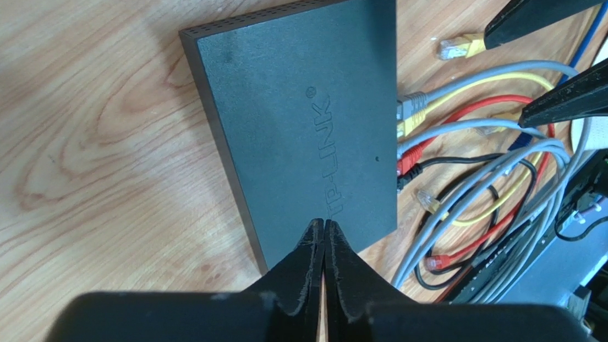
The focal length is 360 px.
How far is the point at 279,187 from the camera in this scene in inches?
7.26

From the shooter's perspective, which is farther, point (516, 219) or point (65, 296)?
point (516, 219)

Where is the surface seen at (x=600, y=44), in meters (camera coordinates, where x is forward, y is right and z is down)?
(0.352, 0.306, -0.131)

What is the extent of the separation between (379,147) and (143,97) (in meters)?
0.126

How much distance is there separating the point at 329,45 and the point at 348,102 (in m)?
0.031

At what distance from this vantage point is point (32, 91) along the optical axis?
0.454 ft

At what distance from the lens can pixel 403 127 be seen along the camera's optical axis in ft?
0.750

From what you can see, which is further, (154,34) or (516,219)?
(516,219)

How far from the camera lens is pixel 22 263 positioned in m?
0.161

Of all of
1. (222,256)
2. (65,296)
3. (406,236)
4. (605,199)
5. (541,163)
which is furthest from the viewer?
(605,199)

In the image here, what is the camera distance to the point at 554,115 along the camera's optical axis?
14.3 centimetres

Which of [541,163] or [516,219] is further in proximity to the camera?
[516,219]

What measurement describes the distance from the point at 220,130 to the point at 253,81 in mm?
26

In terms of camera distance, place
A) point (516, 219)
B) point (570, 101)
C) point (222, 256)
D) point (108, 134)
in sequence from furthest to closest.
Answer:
1. point (516, 219)
2. point (222, 256)
3. point (108, 134)
4. point (570, 101)

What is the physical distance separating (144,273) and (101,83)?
101mm

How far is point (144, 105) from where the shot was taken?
16.0 centimetres

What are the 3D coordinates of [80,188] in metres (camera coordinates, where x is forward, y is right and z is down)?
(0.161, -0.097, 0.008)

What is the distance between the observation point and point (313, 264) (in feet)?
0.311

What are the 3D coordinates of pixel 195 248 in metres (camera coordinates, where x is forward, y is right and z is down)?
(0.204, -0.061, 0.044)

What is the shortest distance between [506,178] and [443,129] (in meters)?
0.170

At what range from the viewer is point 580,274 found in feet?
2.482

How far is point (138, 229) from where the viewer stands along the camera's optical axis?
0.182m

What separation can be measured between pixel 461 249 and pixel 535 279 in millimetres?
319
